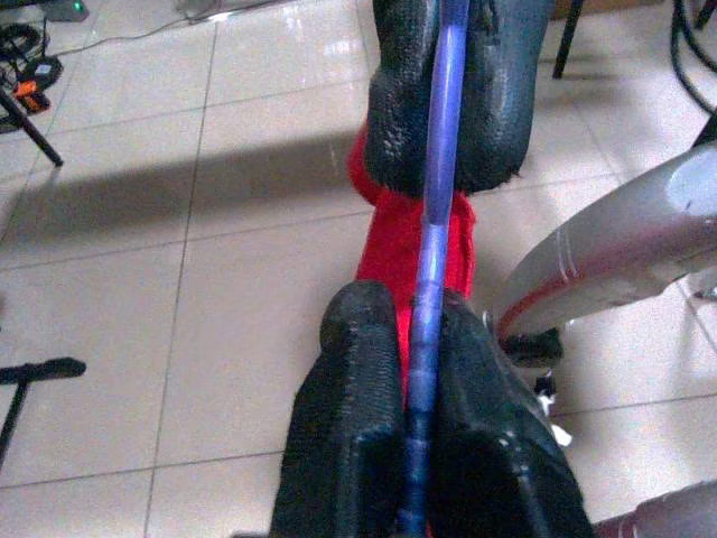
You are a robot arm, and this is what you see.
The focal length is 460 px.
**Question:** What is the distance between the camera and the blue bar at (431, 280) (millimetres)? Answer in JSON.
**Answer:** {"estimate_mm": 78}

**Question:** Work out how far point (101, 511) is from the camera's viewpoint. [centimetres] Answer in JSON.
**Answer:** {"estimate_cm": 82}

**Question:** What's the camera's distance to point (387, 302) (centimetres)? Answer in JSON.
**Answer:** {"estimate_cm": 8}

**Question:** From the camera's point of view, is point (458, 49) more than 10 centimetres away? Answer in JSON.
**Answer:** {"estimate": false}

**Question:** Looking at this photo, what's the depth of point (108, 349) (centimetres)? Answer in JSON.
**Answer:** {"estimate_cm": 98}

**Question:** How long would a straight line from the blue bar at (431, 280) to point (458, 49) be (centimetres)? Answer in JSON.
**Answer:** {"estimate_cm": 4}

